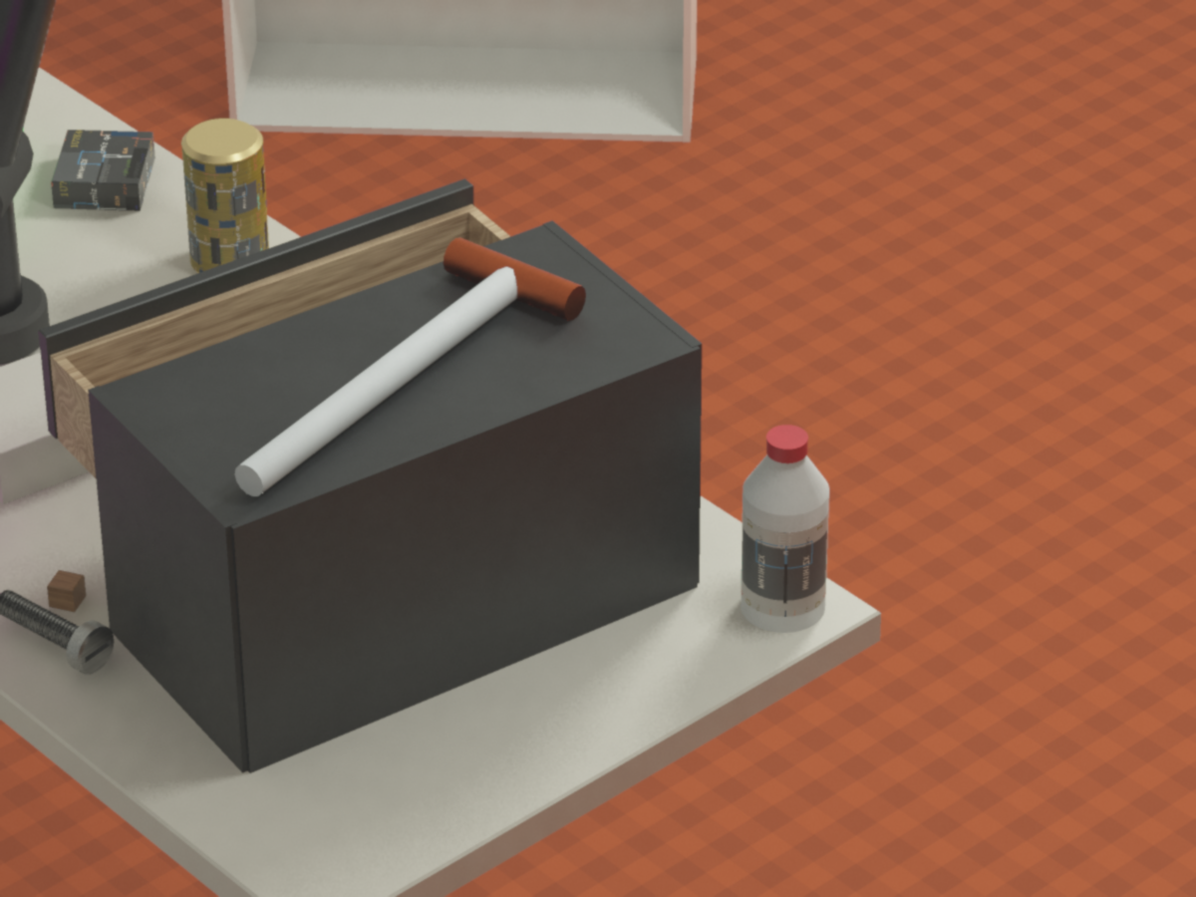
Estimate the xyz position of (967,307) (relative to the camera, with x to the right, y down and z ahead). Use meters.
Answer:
(0.422, -0.161, 4.954)

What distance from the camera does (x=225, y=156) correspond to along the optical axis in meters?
3.501

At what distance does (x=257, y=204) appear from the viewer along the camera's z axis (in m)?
3.540

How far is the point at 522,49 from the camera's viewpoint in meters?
5.410

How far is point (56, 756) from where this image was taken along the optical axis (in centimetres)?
311.1

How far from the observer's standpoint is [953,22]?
5.475 m

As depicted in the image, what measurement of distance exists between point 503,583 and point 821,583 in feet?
0.794

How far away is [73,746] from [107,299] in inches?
22.48

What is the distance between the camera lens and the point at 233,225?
11.601ft

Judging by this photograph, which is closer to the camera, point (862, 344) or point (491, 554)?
point (491, 554)

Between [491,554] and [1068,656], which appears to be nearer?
[491,554]

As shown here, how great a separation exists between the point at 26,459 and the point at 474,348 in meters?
0.412

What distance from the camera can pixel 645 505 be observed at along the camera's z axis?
315.8 centimetres

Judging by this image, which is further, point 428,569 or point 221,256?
point 221,256

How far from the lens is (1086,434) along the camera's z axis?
475.2cm

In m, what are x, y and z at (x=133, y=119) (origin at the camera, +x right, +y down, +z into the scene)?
(-0.568, -0.403, 5.297)

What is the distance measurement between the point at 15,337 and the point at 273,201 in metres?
1.694
